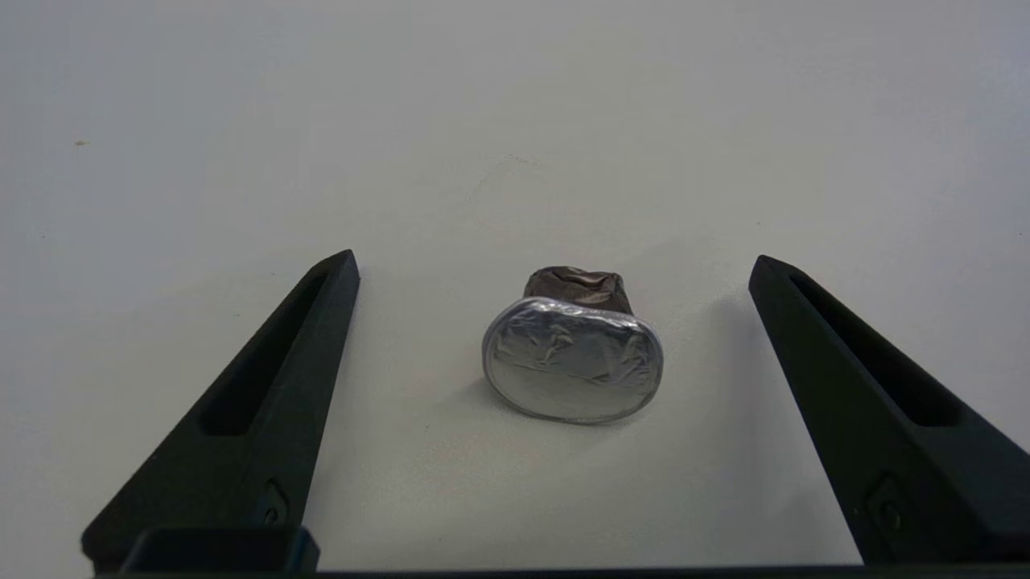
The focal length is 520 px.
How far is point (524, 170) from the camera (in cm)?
14.8
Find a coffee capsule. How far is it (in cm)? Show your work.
Position in the image: (573, 357)
Edge pixels: (486, 332), (662, 358)
Size in pixels = √((662 − 486)² + (358 − 332)²) = 178 px
Real size ≈ 3.4 cm
Distance = focal length × real size / size in pixels = 520 × 3.4 / 178 = 9.9 cm
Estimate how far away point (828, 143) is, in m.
0.162
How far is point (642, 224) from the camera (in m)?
0.143
